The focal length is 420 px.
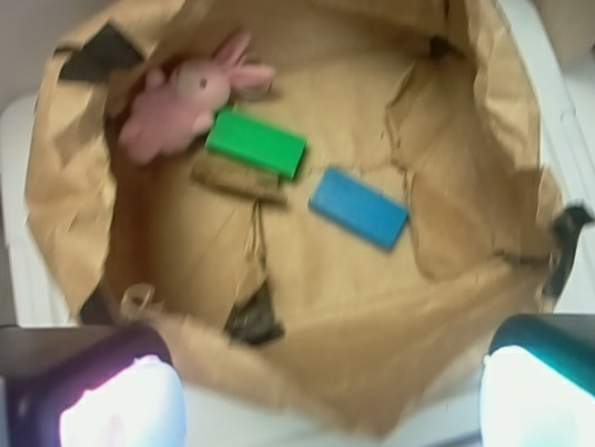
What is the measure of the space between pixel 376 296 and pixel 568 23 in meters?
0.236

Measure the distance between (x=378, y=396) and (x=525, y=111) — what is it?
14.5cm

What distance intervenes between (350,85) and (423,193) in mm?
94

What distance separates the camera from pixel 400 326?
265 millimetres

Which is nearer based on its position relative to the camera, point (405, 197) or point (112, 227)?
point (112, 227)

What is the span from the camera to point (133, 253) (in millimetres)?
286

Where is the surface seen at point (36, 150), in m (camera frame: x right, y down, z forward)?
(-0.118, -0.033, 0.188)

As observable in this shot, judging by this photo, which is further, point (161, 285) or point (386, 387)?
point (161, 285)

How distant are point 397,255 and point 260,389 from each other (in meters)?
0.155

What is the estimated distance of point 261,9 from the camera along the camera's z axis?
0.865ft

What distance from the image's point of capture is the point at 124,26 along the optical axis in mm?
198

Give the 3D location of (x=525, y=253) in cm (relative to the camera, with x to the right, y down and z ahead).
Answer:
(13.4, 1.8, 23.8)

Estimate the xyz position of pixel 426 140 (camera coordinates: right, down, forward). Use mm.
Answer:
(91, -58, 288)

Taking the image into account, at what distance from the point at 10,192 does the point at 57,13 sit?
0.133 m

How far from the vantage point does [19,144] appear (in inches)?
12.03

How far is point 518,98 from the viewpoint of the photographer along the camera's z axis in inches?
7.30

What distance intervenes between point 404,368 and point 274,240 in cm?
12.5

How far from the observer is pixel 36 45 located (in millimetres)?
265

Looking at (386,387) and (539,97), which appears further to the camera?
(539,97)

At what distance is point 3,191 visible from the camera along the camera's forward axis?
301 millimetres

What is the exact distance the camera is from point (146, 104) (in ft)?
0.866
